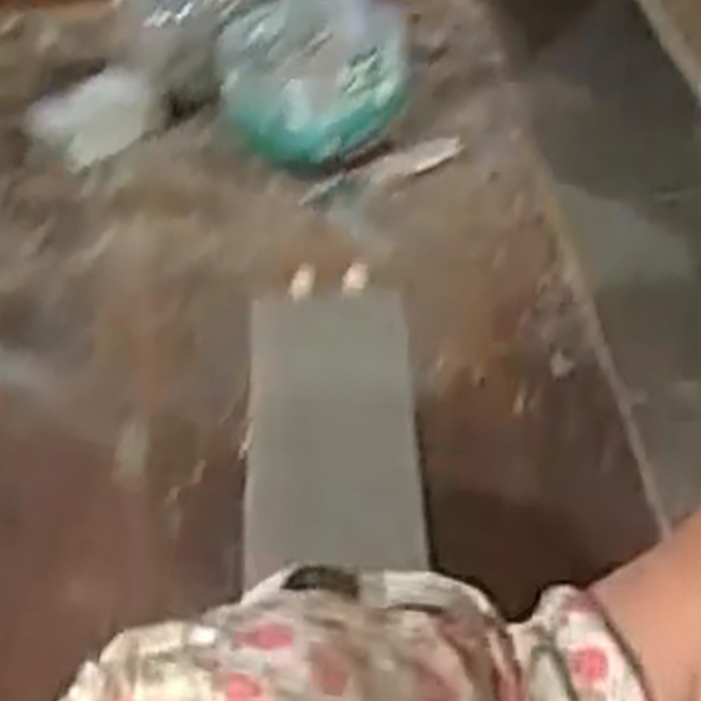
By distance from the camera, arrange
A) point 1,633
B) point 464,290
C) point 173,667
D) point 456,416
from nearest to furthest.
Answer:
point 173,667 → point 1,633 → point 456,416 → point 464,290

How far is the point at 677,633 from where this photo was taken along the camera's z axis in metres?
0.36

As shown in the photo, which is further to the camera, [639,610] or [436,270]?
[436,270]

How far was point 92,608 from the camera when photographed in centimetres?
60.1

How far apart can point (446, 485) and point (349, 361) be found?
0.398 ft

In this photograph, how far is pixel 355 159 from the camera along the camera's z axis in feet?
2.66

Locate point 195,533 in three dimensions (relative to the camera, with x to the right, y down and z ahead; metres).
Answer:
(-0.063, 0.074, 0.600)

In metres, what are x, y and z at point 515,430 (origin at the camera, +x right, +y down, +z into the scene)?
(0.076, 0.037, 0.666)

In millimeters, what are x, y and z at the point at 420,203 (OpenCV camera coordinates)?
(39, -81, 793)

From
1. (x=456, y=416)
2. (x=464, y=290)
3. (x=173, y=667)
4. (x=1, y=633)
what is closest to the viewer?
(x=173, y=667)

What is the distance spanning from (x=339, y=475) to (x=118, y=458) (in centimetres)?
17.3

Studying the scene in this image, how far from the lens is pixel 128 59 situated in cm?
86.3

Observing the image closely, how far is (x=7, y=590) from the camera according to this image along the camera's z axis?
61.8cm

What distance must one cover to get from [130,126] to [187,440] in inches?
10.14

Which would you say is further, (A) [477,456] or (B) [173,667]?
(A) [477,456]

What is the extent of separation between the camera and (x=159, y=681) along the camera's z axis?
0.33 metres

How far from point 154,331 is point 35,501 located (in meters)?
0.12

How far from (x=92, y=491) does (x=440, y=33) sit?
458mm

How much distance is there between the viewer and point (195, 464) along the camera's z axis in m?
0.65

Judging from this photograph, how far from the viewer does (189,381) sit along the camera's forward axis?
0.69m

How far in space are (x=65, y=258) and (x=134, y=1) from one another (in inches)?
7.63

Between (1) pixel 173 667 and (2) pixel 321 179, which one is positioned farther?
(2) pixel 321 179

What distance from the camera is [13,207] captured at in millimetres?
821
